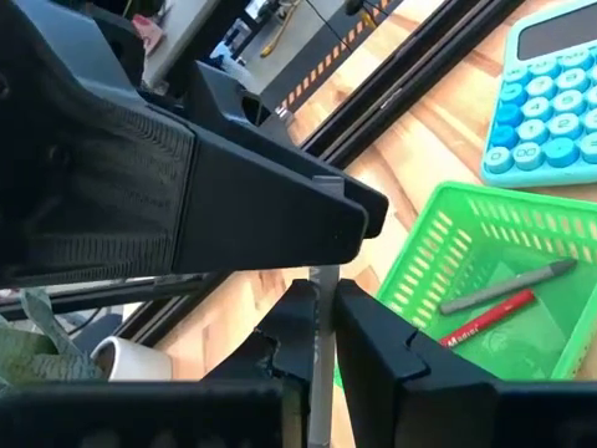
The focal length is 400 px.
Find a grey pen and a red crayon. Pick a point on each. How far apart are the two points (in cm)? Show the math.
Grey pen: pixel (561, 266), depth ≈ 24.4 cm
Red crayon: pixel (522, 298), depth ≈ 24.9 cm
Offset across the image ≈ 2.9 cm
Depth offset = 24.9 - 24.4 = 0.5 cm
Total distance = √(offset across the image² + depth offset²) = √(2.9² + 0.5²) = 2.9 cm
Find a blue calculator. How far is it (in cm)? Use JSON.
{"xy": [588, 123], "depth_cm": 25.3}
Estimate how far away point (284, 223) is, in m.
0.081
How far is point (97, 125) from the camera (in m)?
0.079
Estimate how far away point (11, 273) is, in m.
0.082
